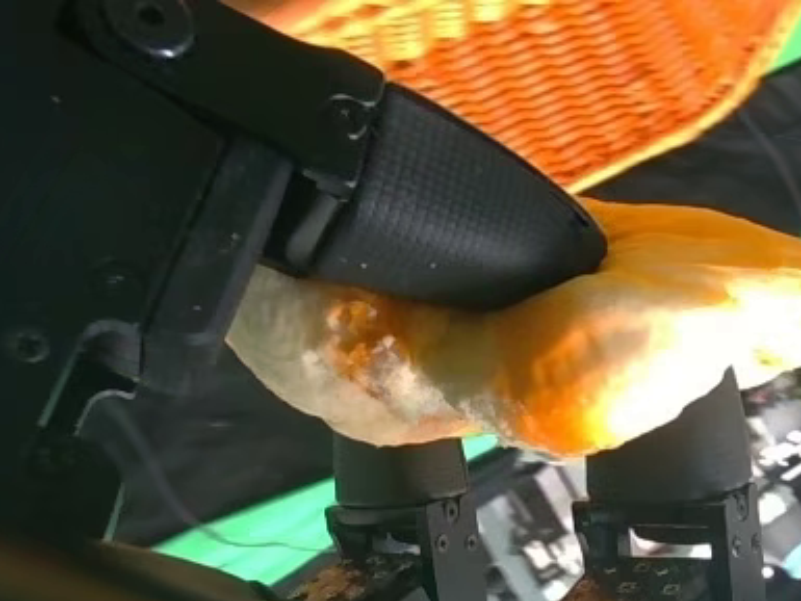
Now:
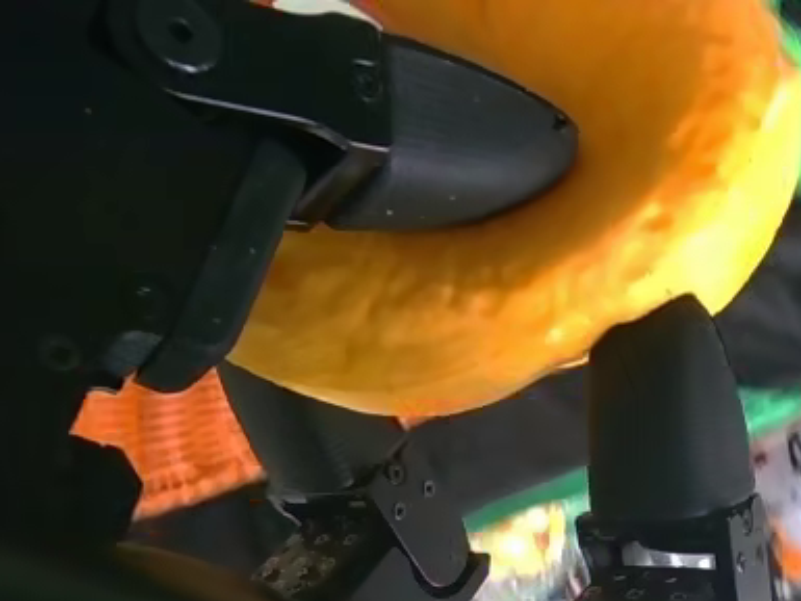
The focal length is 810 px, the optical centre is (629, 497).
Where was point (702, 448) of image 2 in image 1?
moved
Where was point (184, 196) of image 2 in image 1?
on the gripper
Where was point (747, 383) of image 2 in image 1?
out of view
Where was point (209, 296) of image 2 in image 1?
on the gripper
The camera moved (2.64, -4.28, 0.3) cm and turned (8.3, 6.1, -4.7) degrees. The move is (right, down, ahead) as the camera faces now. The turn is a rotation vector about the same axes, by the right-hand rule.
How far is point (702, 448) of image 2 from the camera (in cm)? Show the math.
Same point in image 1: it moved, so can't triangulate
Depth ≈ 10.9 cm
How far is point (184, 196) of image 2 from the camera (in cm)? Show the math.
Same point in image 1: it moves with the camera, so can't triangulate
Depth ≈ 6.3 cm
